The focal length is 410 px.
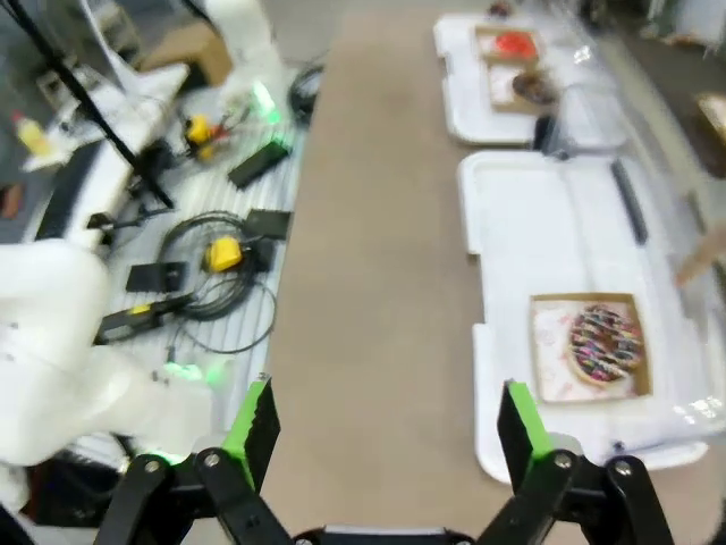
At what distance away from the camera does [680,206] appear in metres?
0.512

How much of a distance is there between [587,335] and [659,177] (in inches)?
13.59

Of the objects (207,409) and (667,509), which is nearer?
(667,509)

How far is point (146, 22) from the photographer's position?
3313mm

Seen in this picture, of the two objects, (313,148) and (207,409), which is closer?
(207,409)

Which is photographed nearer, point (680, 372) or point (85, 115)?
point (680, 372)

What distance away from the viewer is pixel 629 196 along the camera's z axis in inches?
21.03

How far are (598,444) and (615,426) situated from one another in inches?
1.24

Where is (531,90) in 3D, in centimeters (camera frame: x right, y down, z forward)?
(30.0, -34.7, 64.7)

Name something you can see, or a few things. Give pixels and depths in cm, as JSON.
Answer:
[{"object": "sprinkled donut", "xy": [606, 343], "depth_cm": 42.0}]

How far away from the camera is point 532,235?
53.8cm

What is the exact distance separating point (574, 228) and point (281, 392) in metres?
0.454

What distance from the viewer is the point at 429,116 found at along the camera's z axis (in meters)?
0.684

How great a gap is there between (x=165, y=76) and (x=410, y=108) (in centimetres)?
85.2

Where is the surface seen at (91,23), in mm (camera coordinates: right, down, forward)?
(-598, -567, 626)

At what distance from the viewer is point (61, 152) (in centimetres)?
96.8

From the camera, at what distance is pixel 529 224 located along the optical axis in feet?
1.794

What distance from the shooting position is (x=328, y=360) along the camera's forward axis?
1.652 ft
